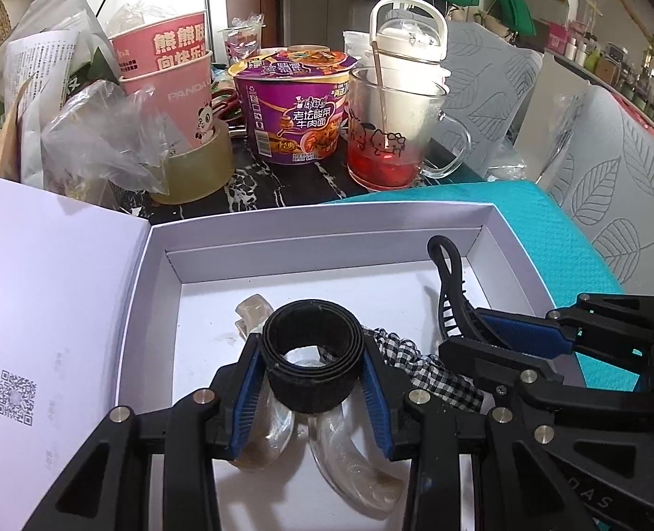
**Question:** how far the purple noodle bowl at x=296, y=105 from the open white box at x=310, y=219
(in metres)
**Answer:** roughly 0.14 metres

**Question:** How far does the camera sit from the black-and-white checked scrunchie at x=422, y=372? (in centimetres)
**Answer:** roughly 13 centimetres

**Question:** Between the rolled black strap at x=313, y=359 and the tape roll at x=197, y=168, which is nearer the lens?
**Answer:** the rolled black strap

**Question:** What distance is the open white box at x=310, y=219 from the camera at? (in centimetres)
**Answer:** roughly 16 centimetres

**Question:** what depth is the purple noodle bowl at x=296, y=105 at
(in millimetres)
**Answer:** roughly 231 millimetres

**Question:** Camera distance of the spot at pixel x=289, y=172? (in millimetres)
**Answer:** roughly 283 millimetres

